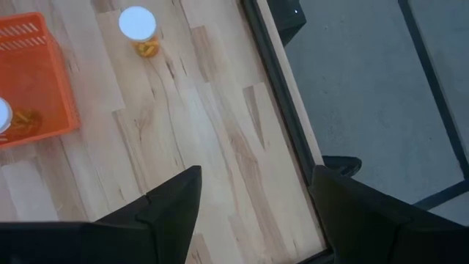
Input: The basket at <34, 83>, left or right of the fingertips, and how much? Reply in plain English.
Output: Approximately 294 millimeters left.
Input: The white cap at <5, 109>, left or right of the fingertips, and how much? Reply in plain English.
Output: Approximately 268 millimeters left.
Input: Robot, how far up or down in your own frame do you need to shift to line up with the basket? Reply in plain English.
Output: Looks like 5 millimeters up.
Input: How much more forward travel do the fingers need to be level with the basket? Reply in plain English.
Output: Approximately 239 millimeters.
